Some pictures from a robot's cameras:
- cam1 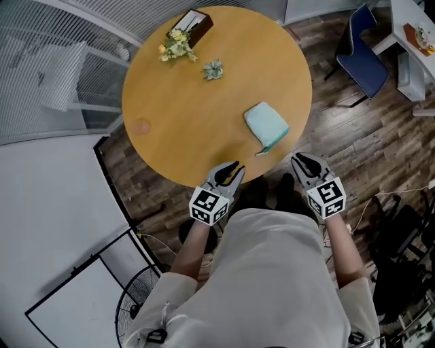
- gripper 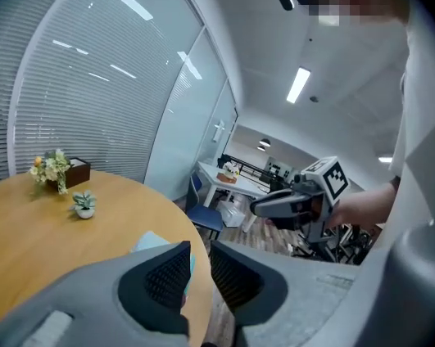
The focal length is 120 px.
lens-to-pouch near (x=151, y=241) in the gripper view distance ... 0.29 meters
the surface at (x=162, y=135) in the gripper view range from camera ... 1.26 meters
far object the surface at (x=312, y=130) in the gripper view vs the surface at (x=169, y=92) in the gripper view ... The surface at (x=312, y=130) in the gripper view
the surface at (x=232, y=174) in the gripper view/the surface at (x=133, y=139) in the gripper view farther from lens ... The surface at (x=232, y=174) in the gripper view
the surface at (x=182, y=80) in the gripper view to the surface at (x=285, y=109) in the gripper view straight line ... 4.31 meters
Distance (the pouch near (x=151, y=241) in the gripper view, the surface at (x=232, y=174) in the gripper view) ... 1.38 meters
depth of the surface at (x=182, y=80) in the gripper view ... 1.14 meters
